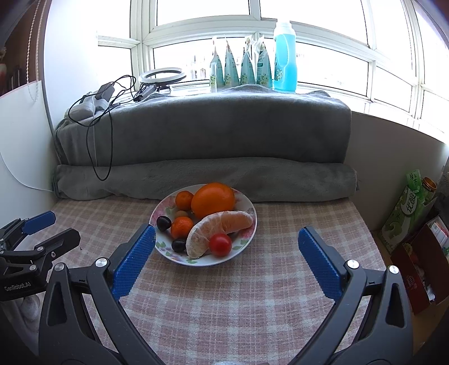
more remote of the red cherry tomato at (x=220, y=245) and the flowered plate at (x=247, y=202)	The flowered plate.
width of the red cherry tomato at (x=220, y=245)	30 mm.
